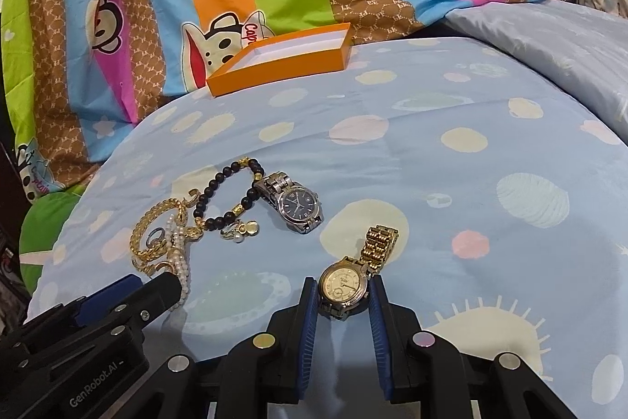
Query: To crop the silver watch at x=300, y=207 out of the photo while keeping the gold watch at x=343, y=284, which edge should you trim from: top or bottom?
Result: Top.
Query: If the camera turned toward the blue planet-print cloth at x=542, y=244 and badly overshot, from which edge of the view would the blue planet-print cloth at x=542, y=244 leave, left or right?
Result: Left.
